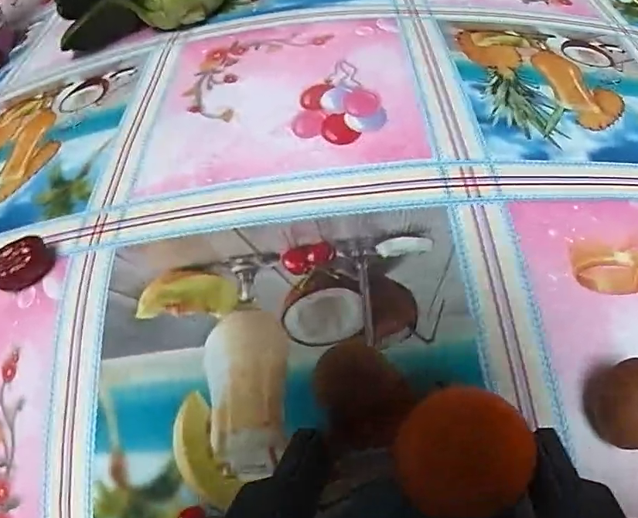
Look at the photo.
Relative to the surface at column 272, row 435, the surface at column 558, row 90 is further back by 7.6 centimetres.
The camera sees the surface at column 56, row 218 at a depth of 18.5 centimetres.
Given the surface at column 528, row 61 and the surface at column 407, row 366, the farther one from the lens is the surface at column 528, row 61.
Between the surface at column 516, row 320 and the surface at column 455, row 84, the one lying at greater depth is the surface at column 455, row 84.
The distance of the surface at column 272, row 435 from the surface at column 516, row 320 is about 8.0 centimetres.
The actual distance between the surface at column 558, row 90 and the surface at column 528, row 61 is close to 2.7 centimetres.
